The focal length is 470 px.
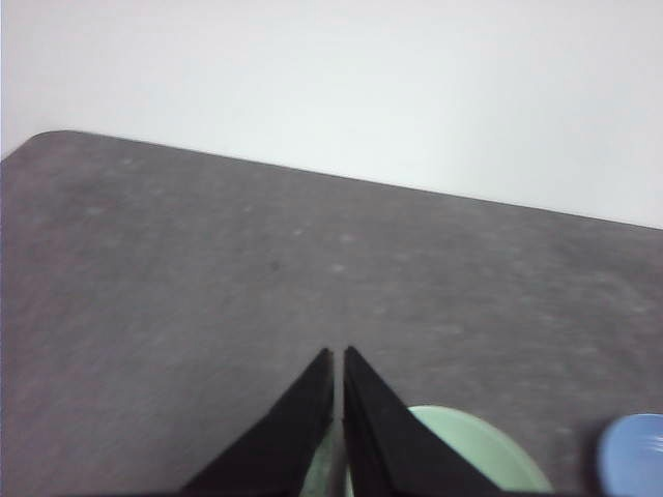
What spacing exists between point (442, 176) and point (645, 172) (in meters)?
0.371

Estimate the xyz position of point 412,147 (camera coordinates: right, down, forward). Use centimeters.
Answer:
(12.1, -16.8, 77.8)

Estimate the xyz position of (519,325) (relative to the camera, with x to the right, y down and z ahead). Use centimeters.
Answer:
(21.0, 9.0, 55.1)

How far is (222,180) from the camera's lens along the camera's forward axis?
68.3 cm

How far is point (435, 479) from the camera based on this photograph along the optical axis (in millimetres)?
68

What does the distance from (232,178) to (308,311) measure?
29.8 cm

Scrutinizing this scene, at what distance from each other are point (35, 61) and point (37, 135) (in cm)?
10.0

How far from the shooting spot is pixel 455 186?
0.830 meters

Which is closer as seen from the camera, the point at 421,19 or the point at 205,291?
the point at 205,291

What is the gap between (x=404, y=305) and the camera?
53.2cm

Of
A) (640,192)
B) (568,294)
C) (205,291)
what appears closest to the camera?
(205,291)

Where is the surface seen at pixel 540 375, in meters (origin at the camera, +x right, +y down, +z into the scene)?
(0.207, 0.130, 0.487)

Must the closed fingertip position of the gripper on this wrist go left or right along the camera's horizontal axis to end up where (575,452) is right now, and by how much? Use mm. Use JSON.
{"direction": "right", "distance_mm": 205}

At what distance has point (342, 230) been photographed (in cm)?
64.4

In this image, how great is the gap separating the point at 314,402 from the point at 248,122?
684 millimetres

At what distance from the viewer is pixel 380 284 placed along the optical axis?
557 mm

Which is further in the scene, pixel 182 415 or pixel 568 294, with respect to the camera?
pixel 568 294

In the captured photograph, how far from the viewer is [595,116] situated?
771mm

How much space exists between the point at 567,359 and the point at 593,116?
0.453 meters

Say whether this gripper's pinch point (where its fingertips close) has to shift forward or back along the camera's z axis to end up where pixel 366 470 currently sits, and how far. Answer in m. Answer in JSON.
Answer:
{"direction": "back", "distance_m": 0.038}

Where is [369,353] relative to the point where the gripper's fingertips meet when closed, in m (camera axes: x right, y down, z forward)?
(0.028, 0.072, 0.333)

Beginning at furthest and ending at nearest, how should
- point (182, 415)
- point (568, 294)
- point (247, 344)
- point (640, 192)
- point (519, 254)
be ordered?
point (640, 192)
point (519, 254)
point (568, 294)
point (247, 344)
point (182, 415)

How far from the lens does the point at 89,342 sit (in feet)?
1.286

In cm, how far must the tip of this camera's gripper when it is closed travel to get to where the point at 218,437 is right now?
26.5

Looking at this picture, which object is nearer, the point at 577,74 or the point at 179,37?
the point at 179,37

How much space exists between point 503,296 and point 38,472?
0.504 meters

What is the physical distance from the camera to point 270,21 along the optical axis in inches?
25.37
